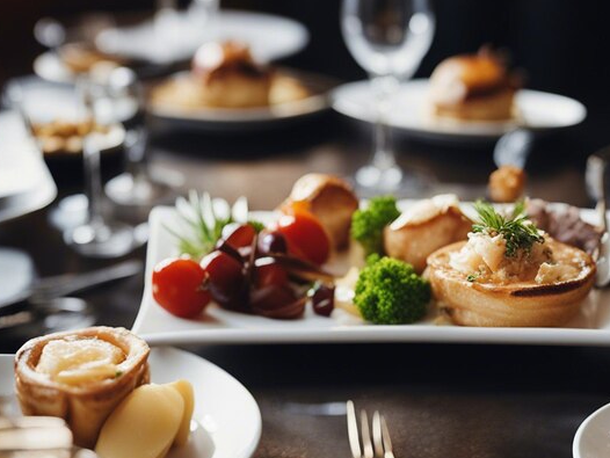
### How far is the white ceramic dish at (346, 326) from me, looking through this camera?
Depth: 104.7 centimetres.

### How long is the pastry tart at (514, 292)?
around 9.3 centimetres

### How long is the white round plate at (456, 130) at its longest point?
I'd guess 22.3 centimetres.

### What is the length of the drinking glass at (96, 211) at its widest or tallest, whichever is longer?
It measures roughly 13.4 centimetres.

